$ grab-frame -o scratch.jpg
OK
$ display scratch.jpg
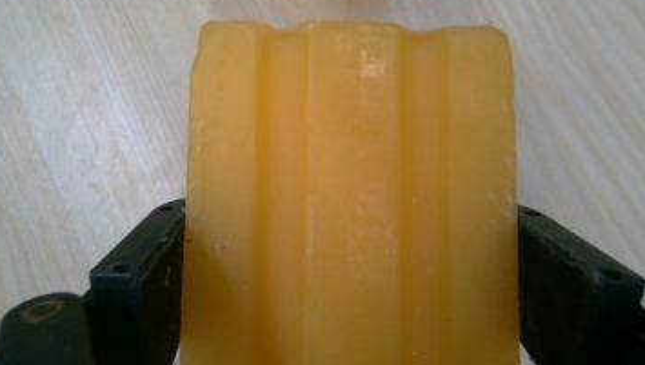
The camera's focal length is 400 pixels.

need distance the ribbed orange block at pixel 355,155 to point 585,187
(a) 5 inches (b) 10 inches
(a)
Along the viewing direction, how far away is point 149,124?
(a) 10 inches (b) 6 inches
(b)
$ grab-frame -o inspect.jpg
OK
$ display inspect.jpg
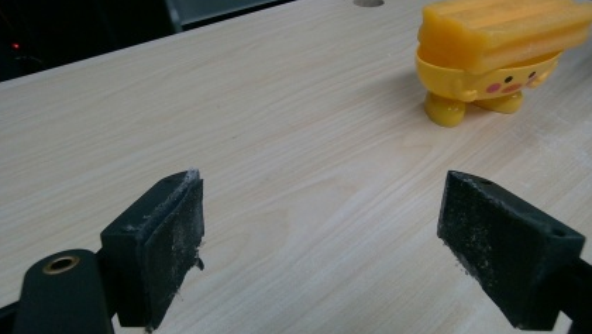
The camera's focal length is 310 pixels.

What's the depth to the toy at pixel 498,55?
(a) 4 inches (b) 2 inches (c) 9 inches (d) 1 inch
(c)
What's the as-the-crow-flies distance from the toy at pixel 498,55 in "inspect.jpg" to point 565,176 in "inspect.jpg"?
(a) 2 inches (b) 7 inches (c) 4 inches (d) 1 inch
(c)
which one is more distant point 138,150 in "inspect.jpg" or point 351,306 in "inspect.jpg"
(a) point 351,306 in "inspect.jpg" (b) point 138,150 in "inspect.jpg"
(b)
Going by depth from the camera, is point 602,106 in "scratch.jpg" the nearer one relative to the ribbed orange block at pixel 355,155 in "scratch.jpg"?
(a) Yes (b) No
(b)
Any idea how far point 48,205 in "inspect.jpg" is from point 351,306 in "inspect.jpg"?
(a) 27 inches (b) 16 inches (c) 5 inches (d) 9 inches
(d)
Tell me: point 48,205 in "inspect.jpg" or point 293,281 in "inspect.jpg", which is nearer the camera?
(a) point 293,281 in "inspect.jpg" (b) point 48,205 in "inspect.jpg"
(a)
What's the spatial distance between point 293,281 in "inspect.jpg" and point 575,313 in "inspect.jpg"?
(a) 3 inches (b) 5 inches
(b)
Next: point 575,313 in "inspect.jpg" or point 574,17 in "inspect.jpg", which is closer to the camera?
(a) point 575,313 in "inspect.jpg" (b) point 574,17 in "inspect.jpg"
(a)
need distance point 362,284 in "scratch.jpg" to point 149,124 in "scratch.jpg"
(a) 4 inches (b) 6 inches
(a)
